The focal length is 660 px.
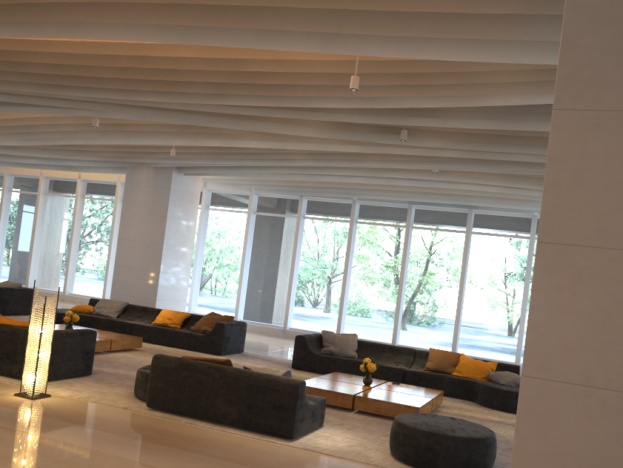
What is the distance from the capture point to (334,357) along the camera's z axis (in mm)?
10524

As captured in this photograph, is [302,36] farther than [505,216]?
No

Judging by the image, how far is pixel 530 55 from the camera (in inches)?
211

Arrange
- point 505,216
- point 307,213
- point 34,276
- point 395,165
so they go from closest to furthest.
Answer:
point 395,165 → point 505,216 → point 307,213 → point 34,276

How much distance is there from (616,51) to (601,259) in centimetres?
95

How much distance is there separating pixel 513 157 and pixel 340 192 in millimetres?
6723

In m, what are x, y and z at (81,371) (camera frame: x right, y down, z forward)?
(-2.79, 1.67, 7.95)

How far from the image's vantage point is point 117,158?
46.5 feet

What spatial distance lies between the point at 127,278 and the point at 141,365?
5888 millimetres

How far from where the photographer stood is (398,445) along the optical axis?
583 cm

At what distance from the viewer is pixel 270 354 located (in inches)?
493

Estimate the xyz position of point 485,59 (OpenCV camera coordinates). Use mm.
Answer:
(1427, -1424, 5439)

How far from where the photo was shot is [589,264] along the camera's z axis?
296cm

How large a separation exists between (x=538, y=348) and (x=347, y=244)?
12696 millimetres

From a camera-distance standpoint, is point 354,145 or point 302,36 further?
point 354,145

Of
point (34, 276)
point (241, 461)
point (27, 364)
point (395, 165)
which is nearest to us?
point (241, 461)

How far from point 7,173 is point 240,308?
8722 millimetres

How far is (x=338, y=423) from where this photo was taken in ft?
23.3

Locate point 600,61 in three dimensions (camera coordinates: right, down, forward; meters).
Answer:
(1.32, -0.79, 3.03)

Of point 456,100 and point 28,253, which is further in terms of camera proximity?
point 28,253

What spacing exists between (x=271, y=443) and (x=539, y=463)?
352 centimetres

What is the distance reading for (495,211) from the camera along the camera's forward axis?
47.9ft

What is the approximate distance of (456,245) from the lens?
14962 millimetres
